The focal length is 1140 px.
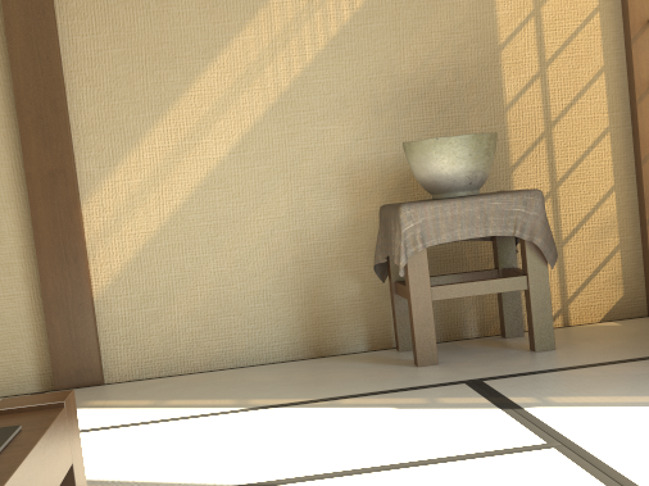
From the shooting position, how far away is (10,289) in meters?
4.61

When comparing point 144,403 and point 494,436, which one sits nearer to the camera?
point 494,436

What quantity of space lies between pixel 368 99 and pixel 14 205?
4.91 feet

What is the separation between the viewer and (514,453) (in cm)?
266

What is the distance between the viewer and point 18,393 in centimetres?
462

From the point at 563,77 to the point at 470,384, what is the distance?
66.9 inches

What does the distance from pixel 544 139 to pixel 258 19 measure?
1.28 meters

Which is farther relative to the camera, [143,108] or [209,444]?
[143,108]

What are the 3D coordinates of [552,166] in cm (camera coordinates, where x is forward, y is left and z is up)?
(479, -96, 32)

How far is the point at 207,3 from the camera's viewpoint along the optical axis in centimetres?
464

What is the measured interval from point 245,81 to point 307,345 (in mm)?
1110

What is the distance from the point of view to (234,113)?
4.66 metres

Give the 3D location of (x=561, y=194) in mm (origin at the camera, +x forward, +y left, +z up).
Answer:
(4795, -998, 204)

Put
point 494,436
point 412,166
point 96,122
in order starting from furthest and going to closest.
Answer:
point 96,122 → point 412,166 → point 494,436

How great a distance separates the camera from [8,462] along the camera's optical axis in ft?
5.09

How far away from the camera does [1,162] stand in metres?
4.59

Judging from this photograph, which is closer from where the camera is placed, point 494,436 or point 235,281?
point 494,436

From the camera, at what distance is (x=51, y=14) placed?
452cm

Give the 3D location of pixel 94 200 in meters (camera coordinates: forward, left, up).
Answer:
(4.62, 0.93, 0.17)

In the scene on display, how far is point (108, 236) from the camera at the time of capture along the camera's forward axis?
463 centimetres

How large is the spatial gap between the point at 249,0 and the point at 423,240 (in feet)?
4.29

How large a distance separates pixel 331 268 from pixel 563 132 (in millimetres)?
1131

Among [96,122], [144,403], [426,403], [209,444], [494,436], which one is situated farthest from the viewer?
[96,122]
